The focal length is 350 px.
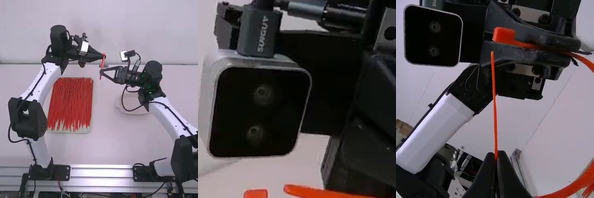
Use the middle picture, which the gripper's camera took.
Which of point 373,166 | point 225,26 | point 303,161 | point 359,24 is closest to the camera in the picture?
point 373,166

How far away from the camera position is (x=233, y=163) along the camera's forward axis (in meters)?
0.959

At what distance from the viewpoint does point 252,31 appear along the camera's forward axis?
0.138 m

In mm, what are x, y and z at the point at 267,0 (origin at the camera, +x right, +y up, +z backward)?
(-12, 38, -138)

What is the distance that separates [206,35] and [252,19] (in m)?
0.736

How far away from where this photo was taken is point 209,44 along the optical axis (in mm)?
843

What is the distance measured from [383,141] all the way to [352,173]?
37mm

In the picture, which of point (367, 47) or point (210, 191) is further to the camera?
point (210, 191)

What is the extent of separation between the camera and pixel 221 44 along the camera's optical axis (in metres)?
0.155

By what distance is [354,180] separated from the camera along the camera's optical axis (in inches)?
6.28

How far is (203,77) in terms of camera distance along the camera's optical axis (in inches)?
5.54

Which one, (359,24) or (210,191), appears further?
(210,191)

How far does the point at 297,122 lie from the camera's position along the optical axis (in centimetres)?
15.1

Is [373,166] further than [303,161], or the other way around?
[303,161]

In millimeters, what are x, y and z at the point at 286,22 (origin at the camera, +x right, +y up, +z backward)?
(-28, 186, -871)

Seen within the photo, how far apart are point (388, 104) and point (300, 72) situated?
0.122 ft

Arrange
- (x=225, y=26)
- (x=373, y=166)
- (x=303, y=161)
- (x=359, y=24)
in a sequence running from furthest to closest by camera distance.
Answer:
(x=303, y=161) > (x=359, y=24) > (x=225, y=26) > (x=373, y=166)

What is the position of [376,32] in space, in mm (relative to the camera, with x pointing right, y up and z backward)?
(34, 28, -156)

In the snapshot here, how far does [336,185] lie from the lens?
6.32 inches

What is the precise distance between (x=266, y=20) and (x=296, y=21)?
0.755 m

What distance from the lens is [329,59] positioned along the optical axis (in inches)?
6.30

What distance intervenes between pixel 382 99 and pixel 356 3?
0.109 meters

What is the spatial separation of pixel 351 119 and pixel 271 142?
35 mm
